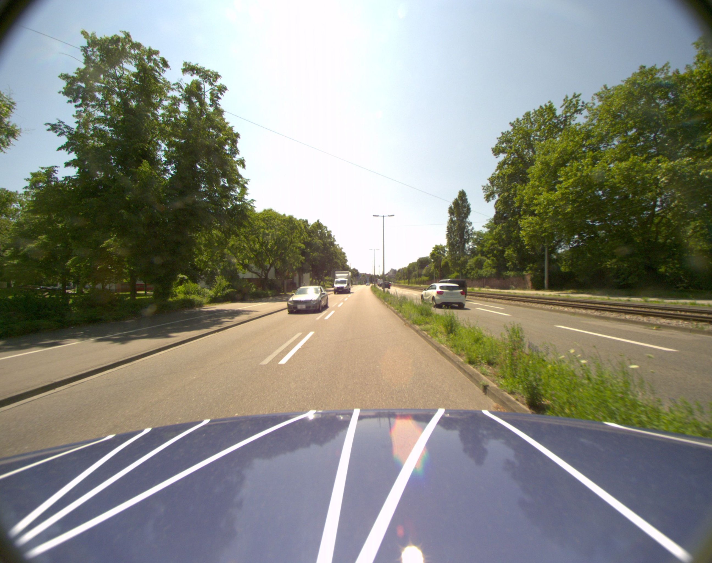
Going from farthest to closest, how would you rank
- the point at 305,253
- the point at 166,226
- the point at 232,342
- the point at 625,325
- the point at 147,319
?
the point at 305,253 > the point at 166,226 > the point at 147,319 > the point at 625,325 > the point at 232,342

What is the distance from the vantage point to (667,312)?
38.5 ft

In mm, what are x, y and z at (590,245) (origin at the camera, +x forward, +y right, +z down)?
(26197, 24416, -4051)

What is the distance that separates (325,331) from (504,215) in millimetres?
50206

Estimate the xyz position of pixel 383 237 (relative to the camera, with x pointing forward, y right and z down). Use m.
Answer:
(26.90, 2.83, -5.04)

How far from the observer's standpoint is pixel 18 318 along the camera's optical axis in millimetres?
7524

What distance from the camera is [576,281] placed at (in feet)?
104

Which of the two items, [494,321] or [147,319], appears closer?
[494,321]

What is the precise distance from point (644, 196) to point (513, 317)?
59.6 ft

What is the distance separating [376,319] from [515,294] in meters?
23.4

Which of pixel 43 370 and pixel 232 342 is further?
pixel 232 342

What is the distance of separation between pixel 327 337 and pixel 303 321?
372 centimetres

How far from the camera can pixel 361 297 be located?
25.6 meters

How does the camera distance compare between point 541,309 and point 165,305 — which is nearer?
point 165,305

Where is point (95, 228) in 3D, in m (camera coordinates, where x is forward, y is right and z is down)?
(11.61, -12.16, -2.57)

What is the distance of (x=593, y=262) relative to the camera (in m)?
26.9

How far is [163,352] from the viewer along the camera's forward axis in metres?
6.13

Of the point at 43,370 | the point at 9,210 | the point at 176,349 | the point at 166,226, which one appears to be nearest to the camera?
the point at 43,370

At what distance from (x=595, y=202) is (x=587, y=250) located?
6785 millimetres

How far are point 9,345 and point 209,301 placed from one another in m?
11.0

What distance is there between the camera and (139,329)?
29.0ft

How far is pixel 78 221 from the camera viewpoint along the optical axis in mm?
11342

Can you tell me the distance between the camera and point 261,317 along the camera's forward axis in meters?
12.0
